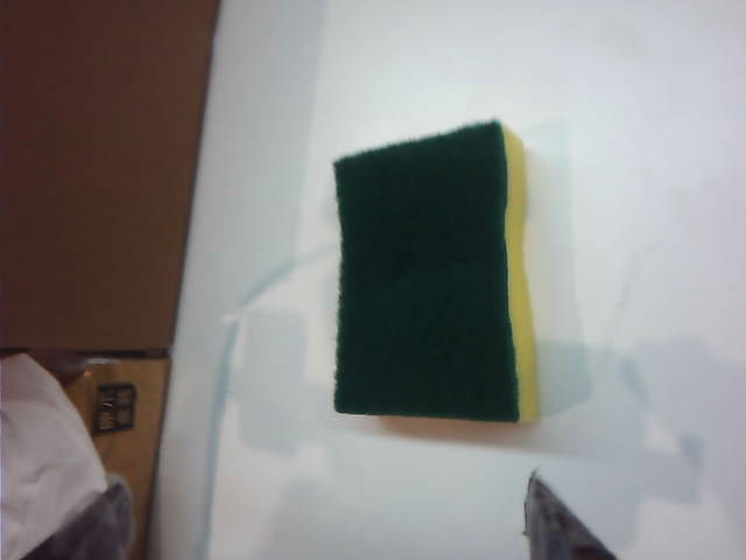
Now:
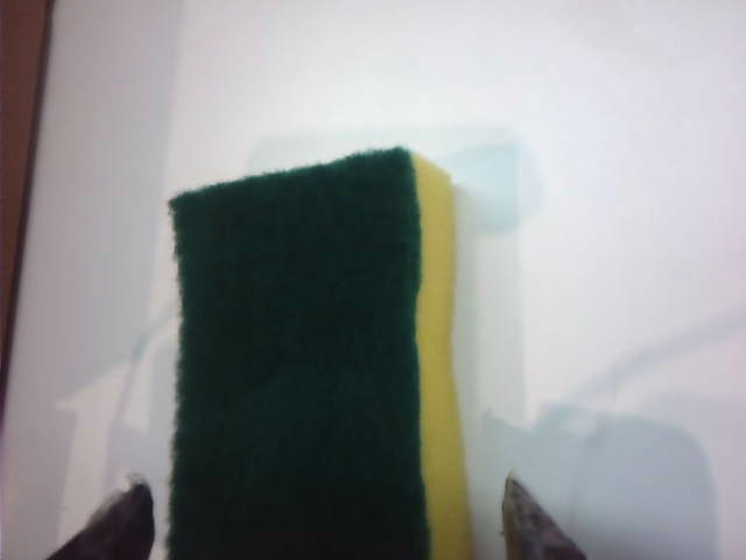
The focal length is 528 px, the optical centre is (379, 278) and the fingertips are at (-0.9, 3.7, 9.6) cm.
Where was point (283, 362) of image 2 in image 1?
[413, 260]
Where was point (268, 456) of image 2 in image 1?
[403, 320]
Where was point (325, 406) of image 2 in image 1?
[443, 285]
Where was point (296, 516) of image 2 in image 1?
[424, 355]
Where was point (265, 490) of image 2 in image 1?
[402, 341]
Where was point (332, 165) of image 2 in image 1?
[448, 132]
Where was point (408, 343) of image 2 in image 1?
[500, 239]
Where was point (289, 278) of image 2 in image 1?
[417, 207]
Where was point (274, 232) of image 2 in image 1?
[407, 178]
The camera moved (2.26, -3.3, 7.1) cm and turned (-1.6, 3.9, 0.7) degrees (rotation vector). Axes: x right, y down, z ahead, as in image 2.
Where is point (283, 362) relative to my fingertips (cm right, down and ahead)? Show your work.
Same point in image 1: (413, 260)
Lens distortion: small
With the camera's turn undone = (413, 260) rotated by (1.6, -3.9, -0.7) degrees = (377, 245)
Disparity in y = 245 − 362 = -117 px
Pixels from centre = 245 − 278 = -33 px
Depth = (focal length × move down − pixels from centre × move ahead) / disparity = (528 × (-3.3) − (-33) × 7.1) / (-117) = (-1742.4 − (-234.3)) / (-117) = -1508.1 / (-117) = 12.9 cm
Right of the camera = (x − centre x) × depth / focal length = (283 − 379) × 12.9 / 528 = -2.3 cm
Down from the camera = (y − centre y) × depth / focal length = (362 − 278) × 12.9 / 528 = 2.1 cm
From the fingertips = (right, down, depth) − fingertips = (-2.3, 2.1, 12.9) − (-0.9, 3.7, 9.6) = (-1.4, -1.6, 3.3) cm
Between the fingers? no
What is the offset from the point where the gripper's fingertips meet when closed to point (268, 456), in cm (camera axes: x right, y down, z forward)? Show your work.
Same point in image 1: (403, 320)
Lens distortion: small
With the camera's turn undone = (403, 320) rotated by (1.6, -3.9, -0.7) degrees = (367, 305)
Disparity in y = 305 − 456 = -151 px
Pixels from centre = 305 − 278 = 27 px
Depth = (focal length × move down − pixels from centre × move ahead) / disparity = (528 × (-3.3) − 27 × 7.1) / (-151) = (-1742.4 − 191.7) / (-151) = -1934.1 / (-151) = 12.8 cm
Right of the camera = (x − centre x) × depth / focal length = (268 − 379) × 12.8 / 528 = -2.7 cm
Down from the camera = (y − centre y) × depth / focal length = (456 − 278) × 12.8 / 528 = 4.3 cm
From the fingertips = (right, down, depth) − fingertips = (-2.7, 4.3, 12.8) − (-0.9, 3.7, 9.6) = (-1.8, 0.6, 3.2) cm
Between the fingers? no
